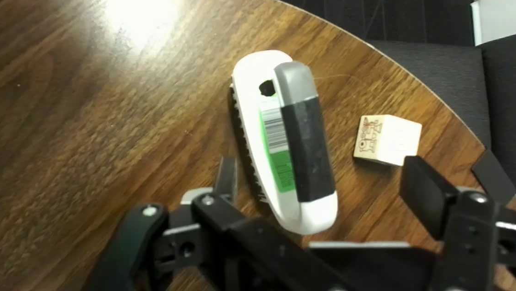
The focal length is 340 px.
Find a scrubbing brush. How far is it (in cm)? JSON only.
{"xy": [297, 174], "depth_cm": 16.5}
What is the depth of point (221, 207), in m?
0.11
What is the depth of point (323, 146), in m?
0.16
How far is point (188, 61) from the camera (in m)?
0.21
